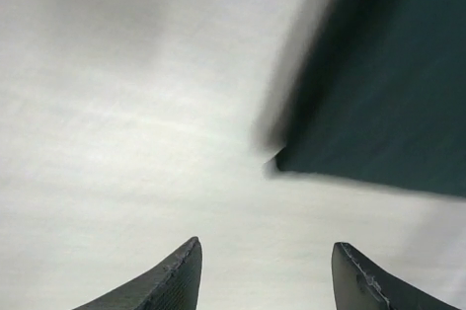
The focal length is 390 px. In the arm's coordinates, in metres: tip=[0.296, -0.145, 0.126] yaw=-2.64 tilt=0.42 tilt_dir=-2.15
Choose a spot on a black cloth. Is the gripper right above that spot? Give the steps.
Black cloth: at (445, 81)
Where the gripper would land: (199, 112)
Error right in the picture ≈ 0.176 m
Error up in the picture ≈ -0.002 m
Picture right, in the arm's axes = (cos(yaw), sin(yaw)) = (cos(-2.64), sin(-2.64)) = (-0.877, -0.481)
Picture up, in the arm's axes = (-sin(yaw), cos(yaw)) = (0.481, -0.877)
Move = error right * picture right + error up * picture up = 0.176 * (-0.877, -0.481) + (-0.002) * (0.481, -0.877) = (-0.155, -0.083) m
Target = tip + move = (0.296, -0.145) + (-0.155, -0.083) = (0.141, -0.228) m
Distance to move = sqrt((-0.155)^2 + (-0.083)^2) = 0.176 m
Lined up (within 0.02 m)? 0.176 >= 0.02, so no
